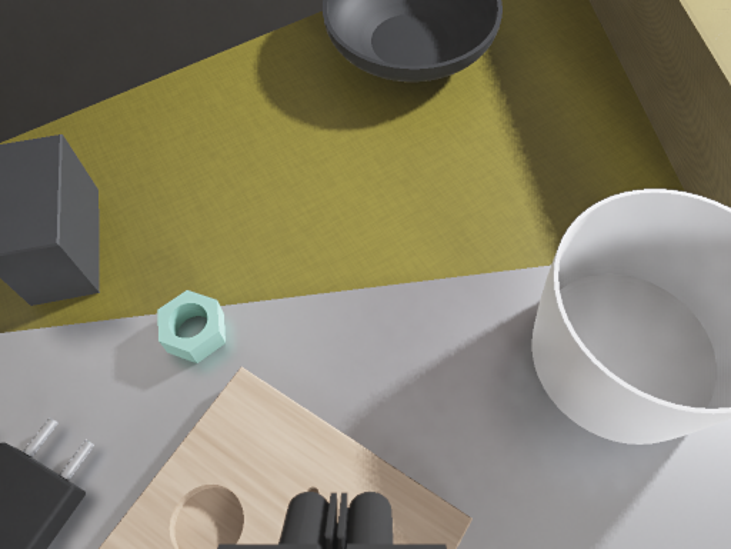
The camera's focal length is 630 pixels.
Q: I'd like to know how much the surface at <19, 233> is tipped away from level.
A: 0°
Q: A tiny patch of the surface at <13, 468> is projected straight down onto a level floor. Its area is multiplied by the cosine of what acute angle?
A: 0°
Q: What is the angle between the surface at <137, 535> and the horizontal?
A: 0°
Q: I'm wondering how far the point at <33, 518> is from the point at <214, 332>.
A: 94 millimeters
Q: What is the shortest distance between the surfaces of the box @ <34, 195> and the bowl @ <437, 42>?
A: 144 millimeters
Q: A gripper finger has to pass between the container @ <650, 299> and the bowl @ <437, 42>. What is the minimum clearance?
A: 123 millimeters
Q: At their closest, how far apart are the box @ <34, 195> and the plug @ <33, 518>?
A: 60 millimeters
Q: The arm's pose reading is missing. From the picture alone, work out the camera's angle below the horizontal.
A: 61°
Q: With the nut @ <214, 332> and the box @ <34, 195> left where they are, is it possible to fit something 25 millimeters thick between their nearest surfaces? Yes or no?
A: yes
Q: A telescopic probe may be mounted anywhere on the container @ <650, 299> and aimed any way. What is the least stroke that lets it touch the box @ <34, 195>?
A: 195 millimeters
